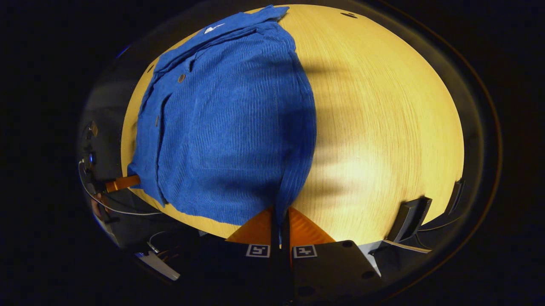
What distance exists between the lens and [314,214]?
0.138 m

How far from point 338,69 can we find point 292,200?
186 millimetres

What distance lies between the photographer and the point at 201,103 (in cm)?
14.8

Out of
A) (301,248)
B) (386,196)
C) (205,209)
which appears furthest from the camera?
(205,209)

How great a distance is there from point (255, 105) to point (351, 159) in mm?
119

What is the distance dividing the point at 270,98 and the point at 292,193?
0.111 m

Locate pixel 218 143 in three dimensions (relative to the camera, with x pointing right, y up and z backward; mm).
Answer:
(-61, 16, -143)

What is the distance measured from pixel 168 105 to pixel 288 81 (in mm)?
179

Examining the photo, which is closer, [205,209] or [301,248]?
[301,248]

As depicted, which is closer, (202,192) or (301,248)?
(301,248)

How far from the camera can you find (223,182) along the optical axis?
14.3cm

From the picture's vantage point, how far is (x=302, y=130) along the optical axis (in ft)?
0.413

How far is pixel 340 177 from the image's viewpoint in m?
0.130

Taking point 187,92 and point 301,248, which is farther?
point 187,92

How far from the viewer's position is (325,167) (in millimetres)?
133

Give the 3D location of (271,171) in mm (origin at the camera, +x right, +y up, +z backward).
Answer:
(-2, -17, -132)

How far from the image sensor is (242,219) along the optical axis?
139 millimetres

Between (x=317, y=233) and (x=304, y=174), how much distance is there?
63mm

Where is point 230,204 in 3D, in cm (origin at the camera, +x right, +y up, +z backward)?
(-4.9, -6.2, -14.0)

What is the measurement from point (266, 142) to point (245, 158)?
2.9 cm

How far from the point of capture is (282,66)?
12.7 centimetres

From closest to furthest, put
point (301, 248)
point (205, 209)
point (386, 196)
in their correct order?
1. point (301, 248)
2. point (386, 196)
3. point (205, 209)

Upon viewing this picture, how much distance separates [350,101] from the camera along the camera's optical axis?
0.123 metres
